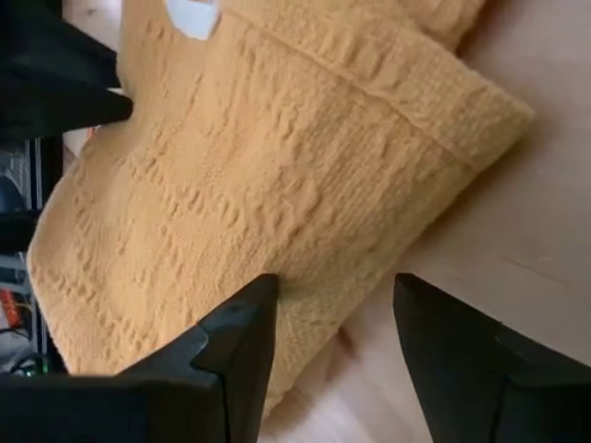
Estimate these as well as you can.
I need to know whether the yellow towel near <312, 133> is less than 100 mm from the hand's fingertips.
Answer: yep
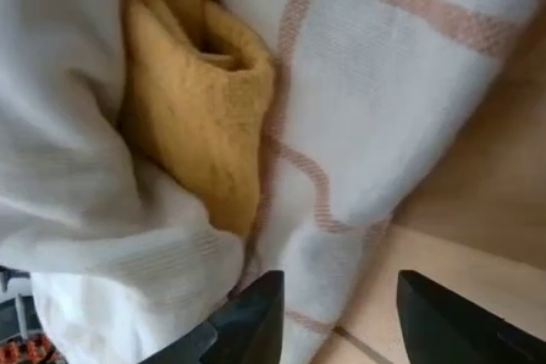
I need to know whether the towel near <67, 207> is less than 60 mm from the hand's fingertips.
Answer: nope
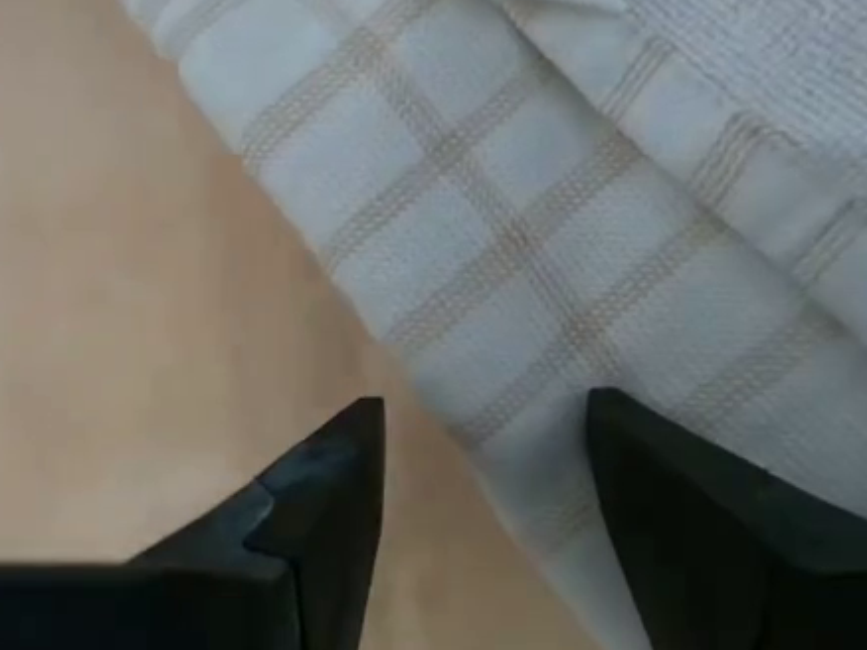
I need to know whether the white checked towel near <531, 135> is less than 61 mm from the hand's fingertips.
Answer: yep
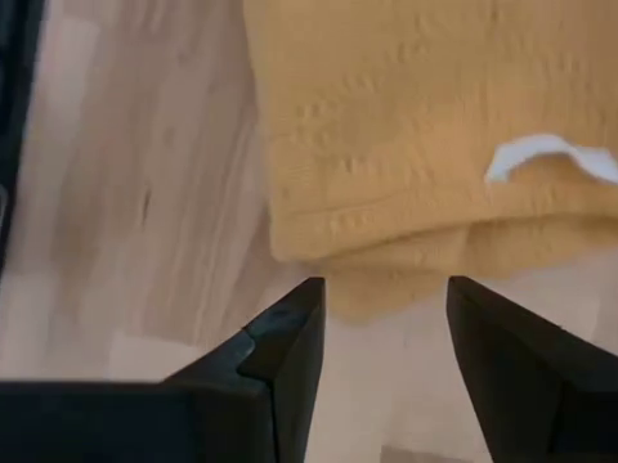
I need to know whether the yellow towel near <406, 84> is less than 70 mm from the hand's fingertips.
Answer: nope
